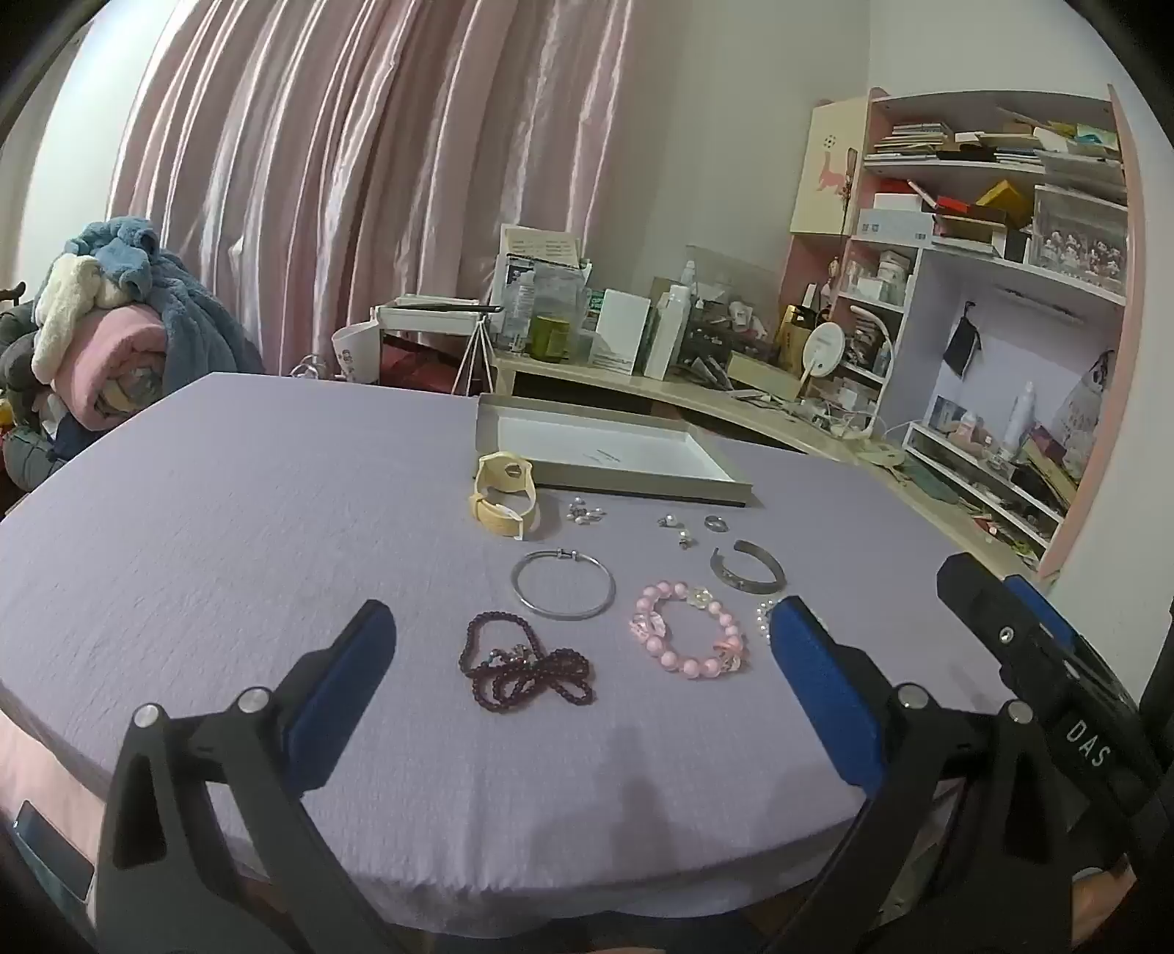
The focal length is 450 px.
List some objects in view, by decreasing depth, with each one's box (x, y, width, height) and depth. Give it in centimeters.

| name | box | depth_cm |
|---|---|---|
| white rectangular tray | [372, 305, 109, 32] | 77.2 |
| white mug | [332, 319, 50, 65] | 72.6 |
| white rectangular tray | [475, 396, 277, 110] | 52.9 |
| yellow wristwatch | [469, 451, 67, 89] | 38.7 |
| pink bead bracelet | [630, 580, 115, 100] | 27.6 |
| dark red bead necklace | [459, 611, 137, 102] | 21.9 |

